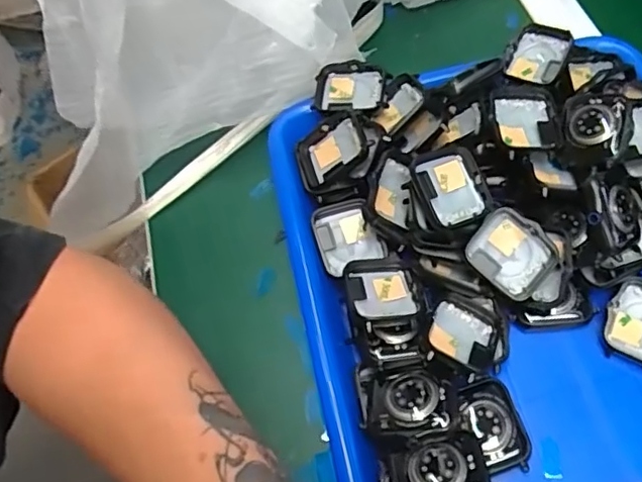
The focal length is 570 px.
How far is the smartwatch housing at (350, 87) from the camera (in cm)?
35.7
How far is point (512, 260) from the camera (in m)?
0.298
